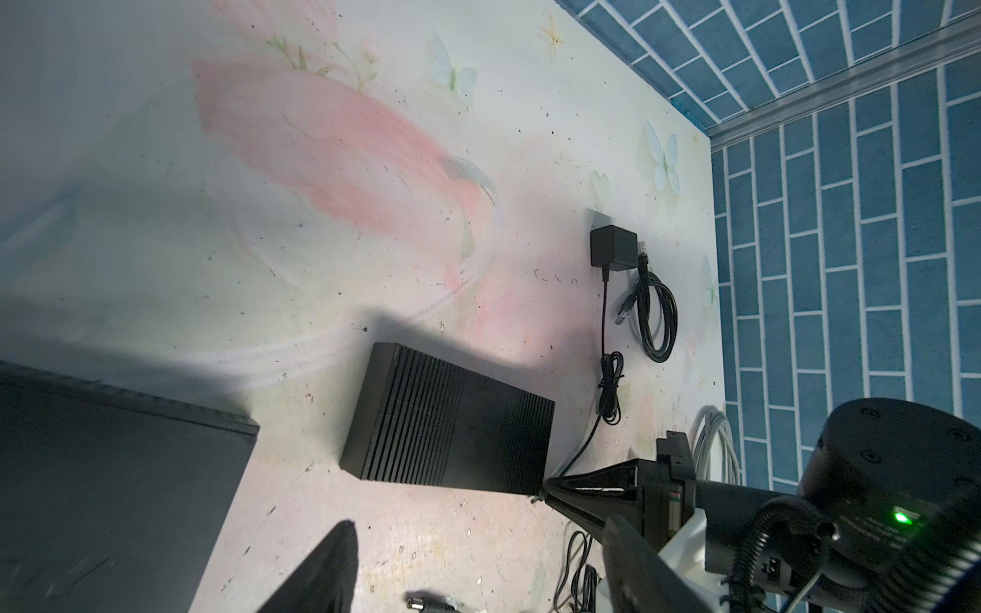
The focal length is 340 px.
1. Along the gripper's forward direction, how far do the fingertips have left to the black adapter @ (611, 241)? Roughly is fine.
27 cm
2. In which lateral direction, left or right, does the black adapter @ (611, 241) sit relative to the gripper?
Right
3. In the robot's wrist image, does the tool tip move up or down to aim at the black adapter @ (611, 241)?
Up
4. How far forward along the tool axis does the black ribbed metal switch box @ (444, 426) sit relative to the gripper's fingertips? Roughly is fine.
10 cm
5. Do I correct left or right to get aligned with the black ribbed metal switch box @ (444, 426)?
Left
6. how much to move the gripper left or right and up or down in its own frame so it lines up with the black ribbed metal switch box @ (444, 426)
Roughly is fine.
2 cm to the left and 5 cm down
